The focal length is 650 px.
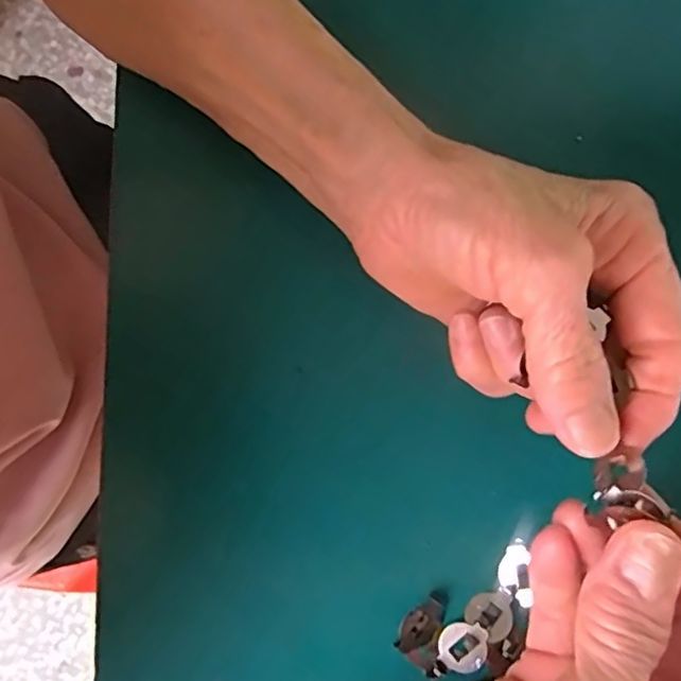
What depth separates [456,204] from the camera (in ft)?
0.61

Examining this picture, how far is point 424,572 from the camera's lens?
9.64 inches

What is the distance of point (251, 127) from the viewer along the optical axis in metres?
0.24

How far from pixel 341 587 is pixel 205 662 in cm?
5.6

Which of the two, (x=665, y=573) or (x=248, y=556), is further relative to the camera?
(x=248, y=556)

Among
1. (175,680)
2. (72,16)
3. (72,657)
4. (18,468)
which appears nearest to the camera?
(175,680)

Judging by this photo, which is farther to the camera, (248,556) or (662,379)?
(248,556)

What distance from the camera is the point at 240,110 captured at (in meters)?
0.23

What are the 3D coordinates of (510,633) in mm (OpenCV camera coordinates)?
(62, 107, 239)

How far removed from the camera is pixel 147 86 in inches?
10.73

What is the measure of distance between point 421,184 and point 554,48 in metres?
0.35

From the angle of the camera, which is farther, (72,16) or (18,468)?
(18,468)

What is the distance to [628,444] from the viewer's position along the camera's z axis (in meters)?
0.20

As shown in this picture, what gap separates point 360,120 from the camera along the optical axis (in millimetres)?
205

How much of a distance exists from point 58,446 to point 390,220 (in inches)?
9.66

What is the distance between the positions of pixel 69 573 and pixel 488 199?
1.547 ft

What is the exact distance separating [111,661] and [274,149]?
19.6 cm

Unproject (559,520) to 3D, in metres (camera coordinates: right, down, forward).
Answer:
(0.066, 0.054, 0.197)

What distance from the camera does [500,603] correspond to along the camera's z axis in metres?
0.24

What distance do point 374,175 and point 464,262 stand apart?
0.04 metres

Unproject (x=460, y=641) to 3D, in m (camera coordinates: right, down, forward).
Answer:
(0.044, 0.109, 0.237)

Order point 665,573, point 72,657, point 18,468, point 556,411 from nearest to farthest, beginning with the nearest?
point 665,573
point 556,411
point 18,468
point 72,657

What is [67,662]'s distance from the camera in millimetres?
921
